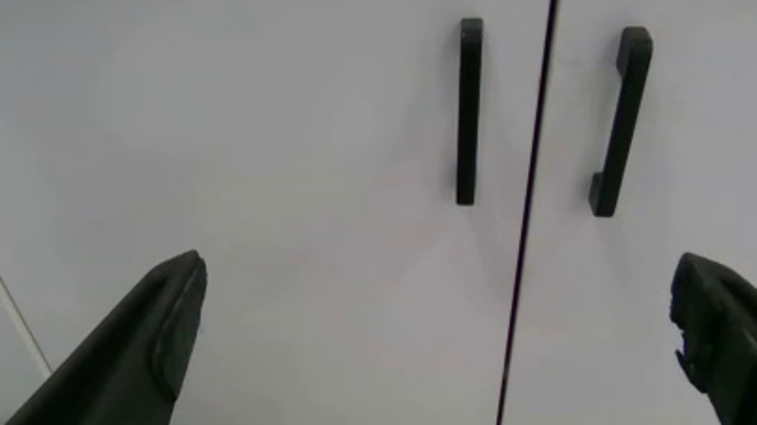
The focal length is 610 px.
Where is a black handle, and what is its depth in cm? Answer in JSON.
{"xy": [634, 58], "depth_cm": 32.6}
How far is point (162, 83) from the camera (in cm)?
36.7
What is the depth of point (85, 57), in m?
0.358
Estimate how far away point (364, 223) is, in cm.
42.6
